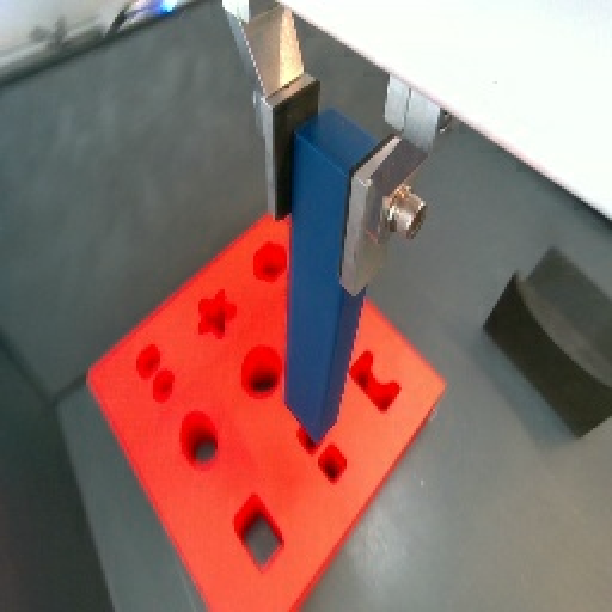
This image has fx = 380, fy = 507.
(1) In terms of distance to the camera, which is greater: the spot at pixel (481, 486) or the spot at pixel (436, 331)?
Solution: The spot at pixel (436, 331).
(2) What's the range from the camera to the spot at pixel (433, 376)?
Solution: 0.336 m.
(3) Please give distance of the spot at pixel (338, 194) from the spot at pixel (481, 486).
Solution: 0.308 m.
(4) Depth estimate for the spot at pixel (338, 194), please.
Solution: 0.127 m.
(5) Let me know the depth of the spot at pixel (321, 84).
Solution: 0.463 m.
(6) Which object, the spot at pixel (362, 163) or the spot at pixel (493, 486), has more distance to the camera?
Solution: The spot at pixel (493, 486).
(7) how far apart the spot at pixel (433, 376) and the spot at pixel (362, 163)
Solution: 0.251 m.
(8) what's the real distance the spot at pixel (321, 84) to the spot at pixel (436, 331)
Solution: 0.263 m.
